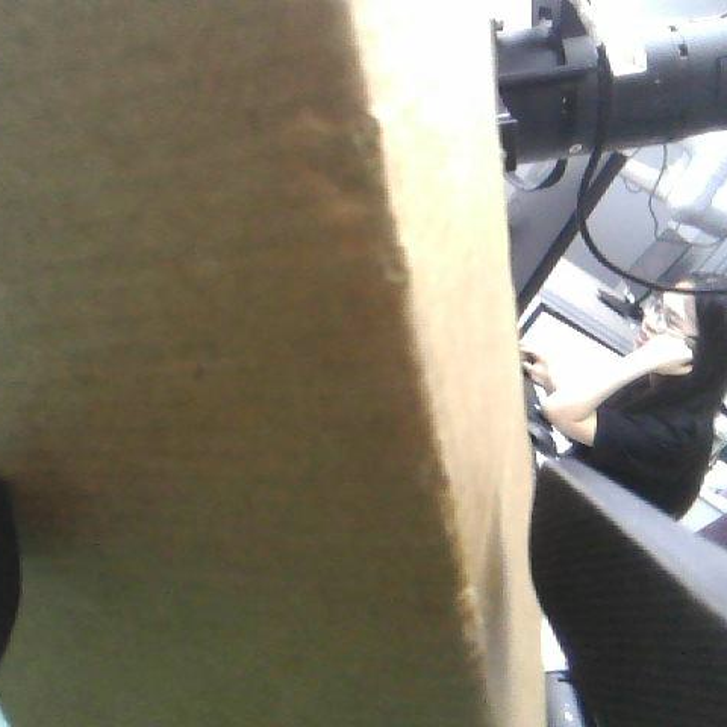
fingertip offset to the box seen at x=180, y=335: 1.2 cm left, then 3.7 cm up, then 1.2 cm back
